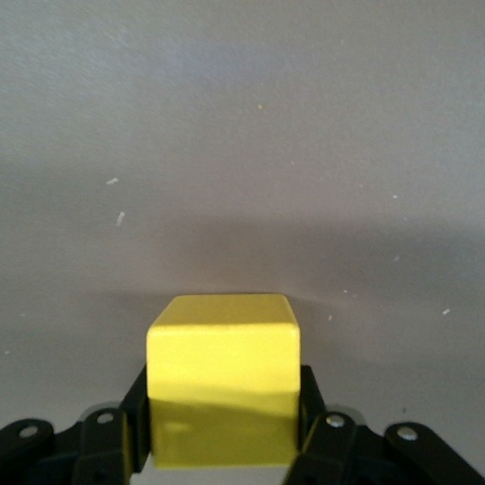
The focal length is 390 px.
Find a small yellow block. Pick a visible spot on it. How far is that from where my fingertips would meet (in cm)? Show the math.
Where the fingertips would meet: at (231, 386), depth ≈ 16.4 cm
Small yellow block: at (221, 351), depth ≈ 13.1 cm
Forward = object depth − fingertip depth = 13.1 − 16.4 = -3.3 cm
Right of the fingertips ≈ -0.1 cm
Down from the fingertips ≈ -2.4 cm
Total distance = √(forward² + right² + down²) = √((-3.3)² + (-0.1)² + (-2.4)²) = 4.1 cm
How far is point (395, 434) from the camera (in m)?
0.106
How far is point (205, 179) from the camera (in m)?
0.162
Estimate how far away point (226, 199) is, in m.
0.165
